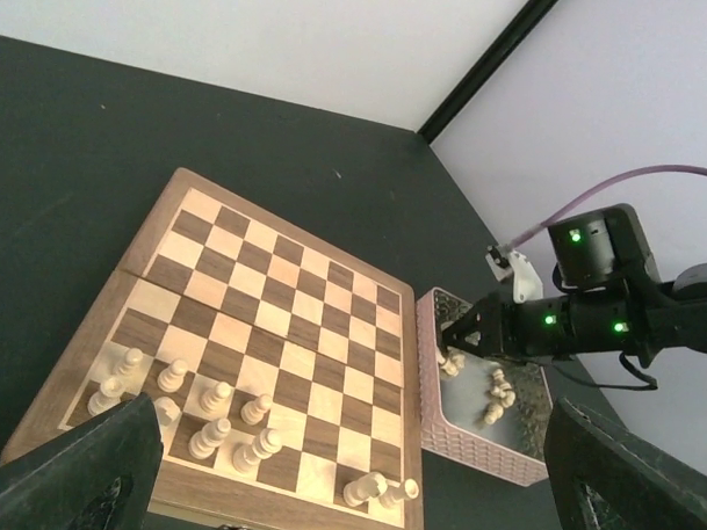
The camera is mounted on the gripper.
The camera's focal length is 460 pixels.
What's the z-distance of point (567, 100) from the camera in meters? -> Roughly 0.768 metres from the viewpoint.
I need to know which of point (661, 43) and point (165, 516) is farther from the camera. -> That would be point (661, 43).
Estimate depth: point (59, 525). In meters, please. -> I'd say 0.066 metres.
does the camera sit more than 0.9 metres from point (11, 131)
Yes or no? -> No
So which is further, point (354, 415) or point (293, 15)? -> Point (293, 15) lies farther out.
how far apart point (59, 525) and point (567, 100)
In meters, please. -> It's about 0.870 metres.
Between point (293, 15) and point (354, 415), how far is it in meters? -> 0.520 metres
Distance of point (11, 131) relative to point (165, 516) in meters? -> Looks like 0.343 metres.
